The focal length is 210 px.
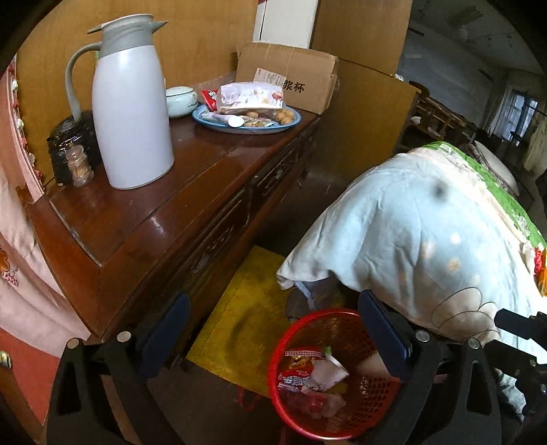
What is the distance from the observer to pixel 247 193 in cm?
43.3

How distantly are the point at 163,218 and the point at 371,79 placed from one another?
100.0 centimetres

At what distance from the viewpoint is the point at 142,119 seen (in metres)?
0.242

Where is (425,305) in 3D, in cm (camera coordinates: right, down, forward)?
(18.7, 9.0, 20.2)

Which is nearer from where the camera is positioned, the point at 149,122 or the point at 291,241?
the point at 149,122

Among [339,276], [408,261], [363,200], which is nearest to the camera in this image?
[408,261]

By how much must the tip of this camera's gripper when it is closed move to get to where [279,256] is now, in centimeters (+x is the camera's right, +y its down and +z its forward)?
(1.1, 3.0, 45.6)

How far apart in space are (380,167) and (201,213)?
27.2 cm

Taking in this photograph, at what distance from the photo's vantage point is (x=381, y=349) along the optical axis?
8.1 centimetres

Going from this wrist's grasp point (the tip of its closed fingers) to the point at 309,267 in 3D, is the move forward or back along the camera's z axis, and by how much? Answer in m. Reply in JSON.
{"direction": "forward", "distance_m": 0.144}

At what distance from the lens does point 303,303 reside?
1.421 ft

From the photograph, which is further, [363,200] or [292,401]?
[292,401]

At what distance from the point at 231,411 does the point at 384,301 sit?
45.4cm

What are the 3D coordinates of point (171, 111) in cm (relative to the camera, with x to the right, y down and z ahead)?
(-30.7, -36.2, 49.3)

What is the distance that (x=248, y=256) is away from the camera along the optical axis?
1.872 feet

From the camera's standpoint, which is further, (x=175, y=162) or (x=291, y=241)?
(x=291, y=241)

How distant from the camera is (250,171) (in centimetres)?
39.1

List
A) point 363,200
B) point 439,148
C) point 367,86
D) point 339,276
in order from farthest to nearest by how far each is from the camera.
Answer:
1. point 367,86
2. point 439,148
3. point 339,276
4. point 363,200

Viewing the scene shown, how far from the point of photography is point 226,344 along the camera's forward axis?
0.407 m

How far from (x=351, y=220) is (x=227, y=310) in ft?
1.170

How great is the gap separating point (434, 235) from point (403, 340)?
0.185 meters

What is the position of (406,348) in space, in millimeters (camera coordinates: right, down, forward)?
(52, 46, 62)

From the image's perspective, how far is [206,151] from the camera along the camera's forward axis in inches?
16.07

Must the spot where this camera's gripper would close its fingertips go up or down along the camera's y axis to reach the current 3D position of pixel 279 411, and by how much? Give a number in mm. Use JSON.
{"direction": "down", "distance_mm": 188}

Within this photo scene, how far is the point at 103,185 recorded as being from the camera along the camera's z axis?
0.298 metres

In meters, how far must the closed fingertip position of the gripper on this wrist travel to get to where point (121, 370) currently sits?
0.101

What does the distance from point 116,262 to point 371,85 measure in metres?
1.089
